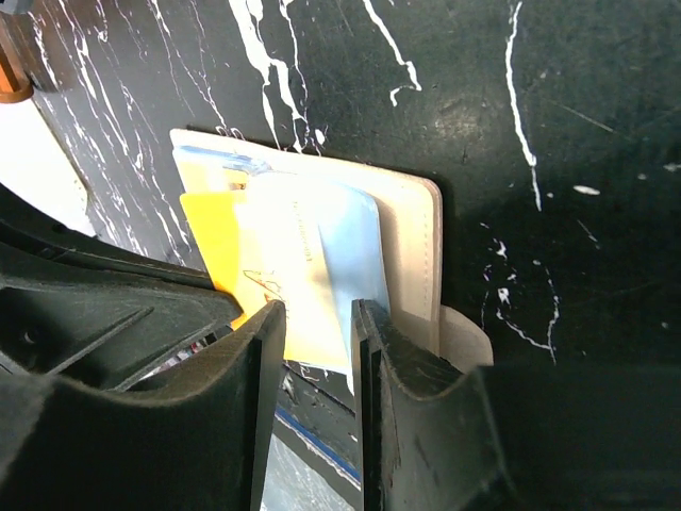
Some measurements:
Q1. What's the depth of the point at 378,269 in this frame?
A1. 13cm.

Q2. Guess how far the point at 534,350 is from the lens.
A2. 11cm.

Q3. what depth is the point at 525,101 at
A3. 8cm.

